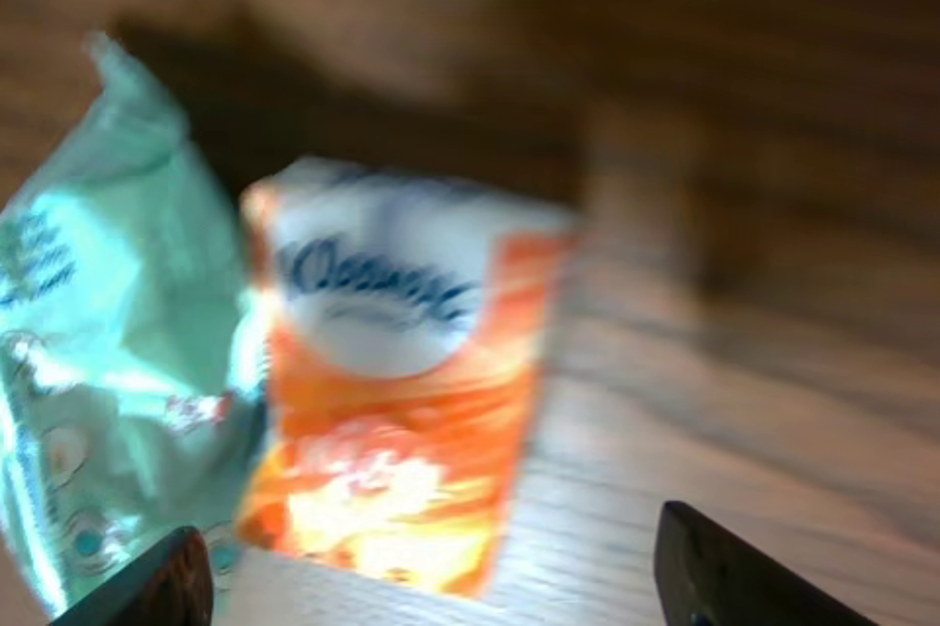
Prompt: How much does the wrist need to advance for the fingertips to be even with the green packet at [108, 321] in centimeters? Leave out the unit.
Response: 2.6

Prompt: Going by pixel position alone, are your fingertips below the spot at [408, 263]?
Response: yes

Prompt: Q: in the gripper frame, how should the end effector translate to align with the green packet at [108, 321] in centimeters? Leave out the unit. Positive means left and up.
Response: (+5.1, +2.9)

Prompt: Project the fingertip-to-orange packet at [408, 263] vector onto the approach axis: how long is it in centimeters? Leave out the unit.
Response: 2.3

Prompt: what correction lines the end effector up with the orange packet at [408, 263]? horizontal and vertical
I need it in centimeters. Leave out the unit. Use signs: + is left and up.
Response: (+0.1, +4.0)

